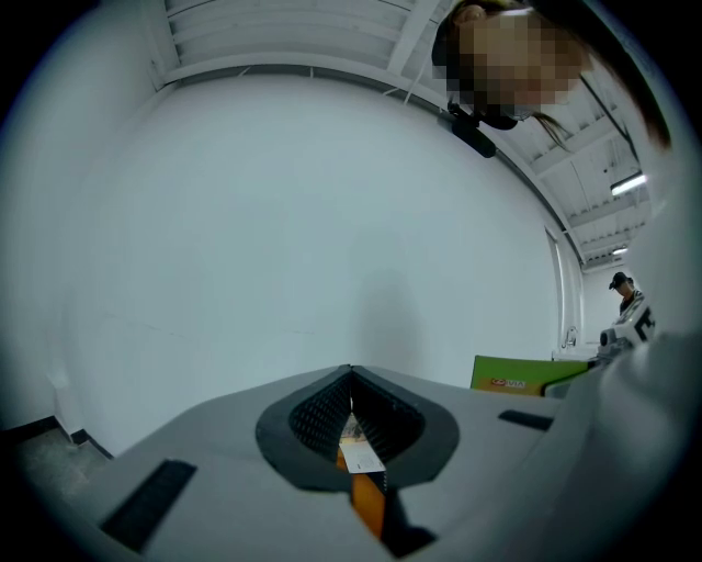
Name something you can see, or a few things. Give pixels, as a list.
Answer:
- green book (528, 373)

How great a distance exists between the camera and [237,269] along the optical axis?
1.461ft

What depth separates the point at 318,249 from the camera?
51.6 cm

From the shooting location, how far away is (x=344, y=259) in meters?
0.531

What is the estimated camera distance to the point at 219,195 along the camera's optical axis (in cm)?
45.9

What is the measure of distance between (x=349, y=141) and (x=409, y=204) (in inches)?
16.41

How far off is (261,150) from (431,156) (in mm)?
879

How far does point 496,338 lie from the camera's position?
0.651 m

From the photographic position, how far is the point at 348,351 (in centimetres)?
48.6

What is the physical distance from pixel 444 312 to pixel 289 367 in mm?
587

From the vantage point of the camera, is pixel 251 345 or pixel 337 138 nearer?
pixel 251 345

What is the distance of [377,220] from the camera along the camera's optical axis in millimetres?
587

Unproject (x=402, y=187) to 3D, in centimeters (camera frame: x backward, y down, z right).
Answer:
(-64.9, -41.6, 22.7)

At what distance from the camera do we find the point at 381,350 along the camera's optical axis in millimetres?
509

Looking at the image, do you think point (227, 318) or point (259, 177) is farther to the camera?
point (259, 177)

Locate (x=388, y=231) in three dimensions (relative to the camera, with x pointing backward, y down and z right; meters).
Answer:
(-0.591, -0.190, 0.144)

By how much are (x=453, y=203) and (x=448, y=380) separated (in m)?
0.825

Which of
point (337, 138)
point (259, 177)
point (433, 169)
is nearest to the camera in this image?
point (259, 177)
